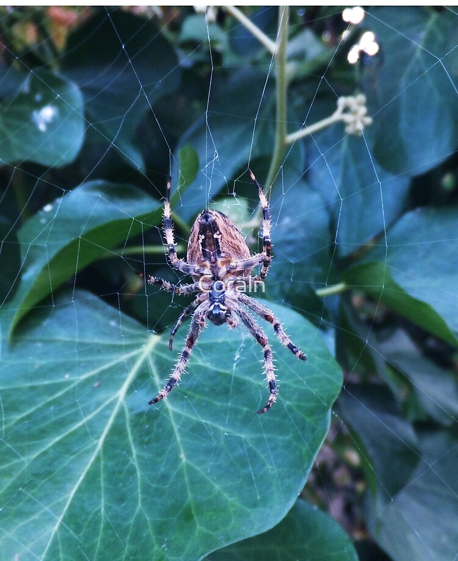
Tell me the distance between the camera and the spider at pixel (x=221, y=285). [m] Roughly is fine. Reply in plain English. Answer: Close to 0.10 m.
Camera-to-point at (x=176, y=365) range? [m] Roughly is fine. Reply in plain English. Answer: Somewhere near 0.08 m.
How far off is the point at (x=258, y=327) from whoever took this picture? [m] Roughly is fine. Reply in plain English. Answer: 0.09 m or so.
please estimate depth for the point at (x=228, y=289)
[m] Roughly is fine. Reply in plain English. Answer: Close to 0.10 m.
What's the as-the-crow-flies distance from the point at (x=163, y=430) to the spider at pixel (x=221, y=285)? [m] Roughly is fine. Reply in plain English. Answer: It's about 0.03 m.
